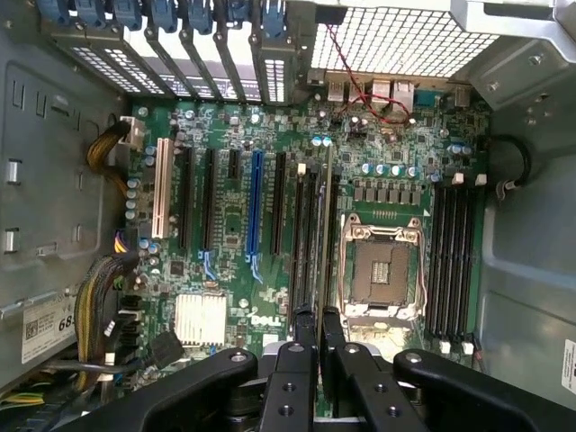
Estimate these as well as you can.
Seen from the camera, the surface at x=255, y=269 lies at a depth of 12.2 in.
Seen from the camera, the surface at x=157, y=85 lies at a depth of 11.2 in.
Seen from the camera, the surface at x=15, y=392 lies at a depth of 9.8 in.
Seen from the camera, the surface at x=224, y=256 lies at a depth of 12.6 in.
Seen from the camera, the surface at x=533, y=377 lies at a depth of 9.8 in.
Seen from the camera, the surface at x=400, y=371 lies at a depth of 4.0 in.
